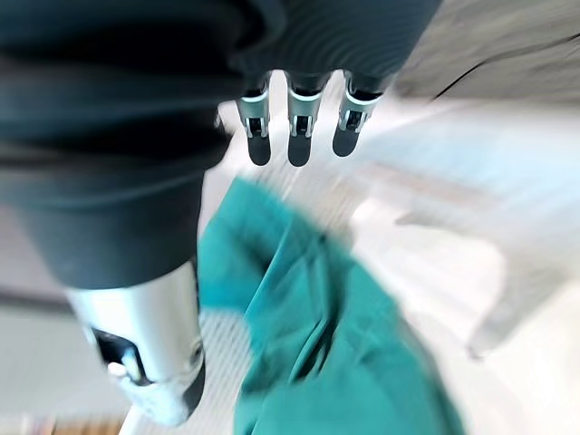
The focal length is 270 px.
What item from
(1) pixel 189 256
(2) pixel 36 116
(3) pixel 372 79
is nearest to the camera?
(2) pixel 36 116

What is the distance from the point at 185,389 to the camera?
0.223 feet

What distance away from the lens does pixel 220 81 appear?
49mm

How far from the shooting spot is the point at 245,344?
0.252 metres

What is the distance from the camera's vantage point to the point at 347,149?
0.179 m

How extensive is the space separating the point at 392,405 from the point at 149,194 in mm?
236

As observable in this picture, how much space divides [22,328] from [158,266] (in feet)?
1.039

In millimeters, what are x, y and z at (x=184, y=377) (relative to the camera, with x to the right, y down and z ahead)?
(-24, 36, 66)

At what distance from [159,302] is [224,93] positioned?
0.043 m

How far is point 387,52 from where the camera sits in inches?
2.45

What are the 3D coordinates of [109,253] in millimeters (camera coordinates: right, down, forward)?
(-31, 5, 49)

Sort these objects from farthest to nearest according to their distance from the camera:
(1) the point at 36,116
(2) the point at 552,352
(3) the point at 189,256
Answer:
(2) the point at 552,352 > (3) the point at 189,256 > (1) the point at 36,116

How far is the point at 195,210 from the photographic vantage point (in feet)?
0.202

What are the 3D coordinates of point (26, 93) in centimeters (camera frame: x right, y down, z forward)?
(-3.7, -1.9, 3.8)

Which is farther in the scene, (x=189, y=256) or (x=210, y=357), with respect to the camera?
(x=210, y=357)

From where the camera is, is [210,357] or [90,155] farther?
[210,357]

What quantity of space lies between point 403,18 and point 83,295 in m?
0.083

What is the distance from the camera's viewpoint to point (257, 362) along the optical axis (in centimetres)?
23.9

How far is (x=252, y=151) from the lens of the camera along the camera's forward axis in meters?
0.173

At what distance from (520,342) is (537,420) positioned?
4.8cm

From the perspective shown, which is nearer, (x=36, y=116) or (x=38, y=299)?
(x=36, y=116)

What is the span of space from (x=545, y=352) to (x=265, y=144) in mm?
233

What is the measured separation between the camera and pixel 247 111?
156 millimetres
